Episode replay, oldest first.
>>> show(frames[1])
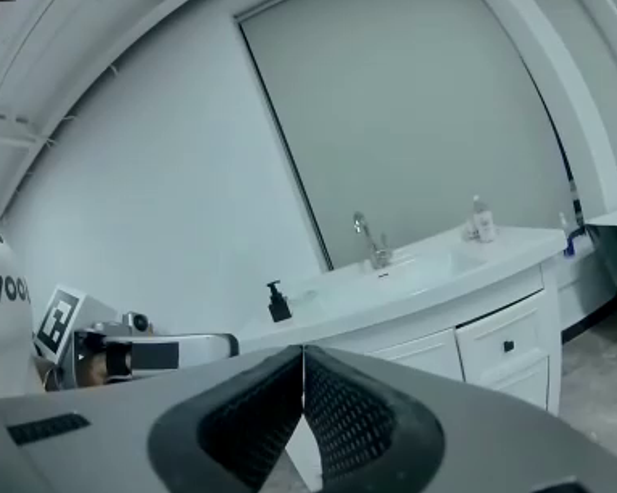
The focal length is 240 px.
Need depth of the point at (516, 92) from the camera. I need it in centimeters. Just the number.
96.6

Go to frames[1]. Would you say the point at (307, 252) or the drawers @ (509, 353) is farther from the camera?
point at (307, 252)

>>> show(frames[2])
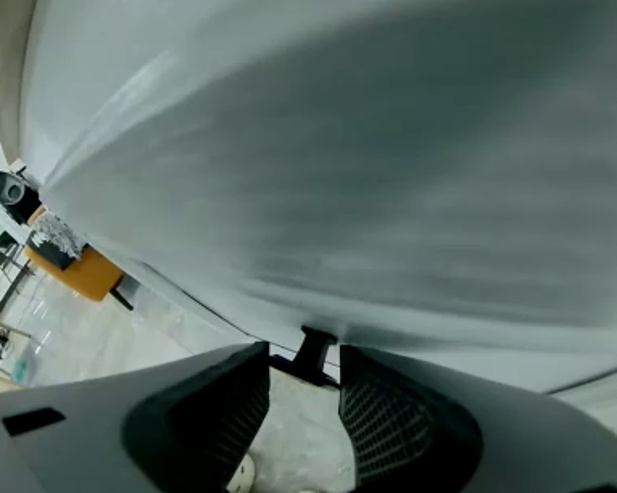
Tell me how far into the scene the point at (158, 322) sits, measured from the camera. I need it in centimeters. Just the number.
91.0

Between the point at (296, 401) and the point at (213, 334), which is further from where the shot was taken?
point at (213, 334)

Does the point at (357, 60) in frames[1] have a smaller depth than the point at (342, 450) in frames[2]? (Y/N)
N

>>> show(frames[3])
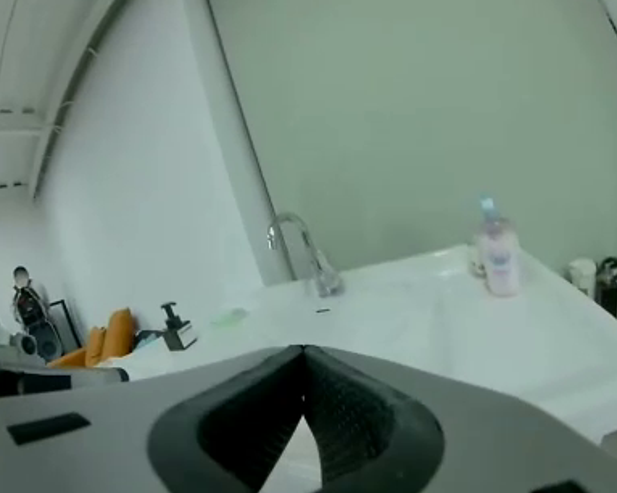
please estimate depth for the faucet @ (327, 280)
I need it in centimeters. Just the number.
65.9

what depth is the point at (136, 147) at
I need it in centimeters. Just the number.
105.4

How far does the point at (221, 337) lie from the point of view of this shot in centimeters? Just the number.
62.8

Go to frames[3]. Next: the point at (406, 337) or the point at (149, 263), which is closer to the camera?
point at (406, 337)

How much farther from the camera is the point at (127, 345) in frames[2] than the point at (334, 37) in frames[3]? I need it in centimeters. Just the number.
19.8

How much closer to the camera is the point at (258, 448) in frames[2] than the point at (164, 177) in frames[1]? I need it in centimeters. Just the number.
77.0

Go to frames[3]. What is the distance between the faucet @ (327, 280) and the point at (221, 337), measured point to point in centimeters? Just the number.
32.8

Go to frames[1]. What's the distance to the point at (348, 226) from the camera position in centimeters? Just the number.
127.1

